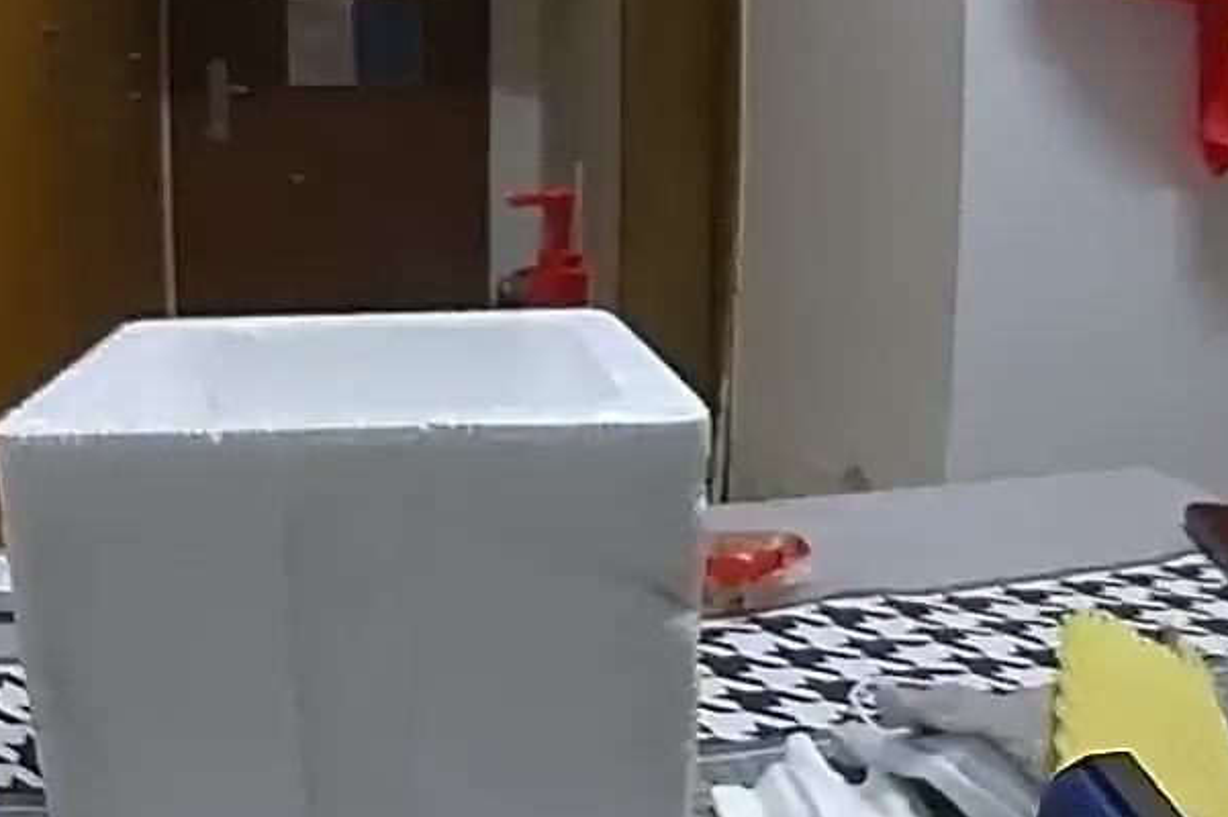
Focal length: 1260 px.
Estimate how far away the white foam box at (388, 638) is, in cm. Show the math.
Real size ≈ 17.3 cm
Edge pixels: (21, 649), (693, 630)
Apparent size = √((693 − 21)² + (649 − 630)²) = 672 px
Depth = focal length × real size ÷ apparent size = 1260 × 17.3 ÷ 672 = 32.4 cm
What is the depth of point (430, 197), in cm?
406.4
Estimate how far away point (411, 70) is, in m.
3.961
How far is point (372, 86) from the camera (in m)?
3.952
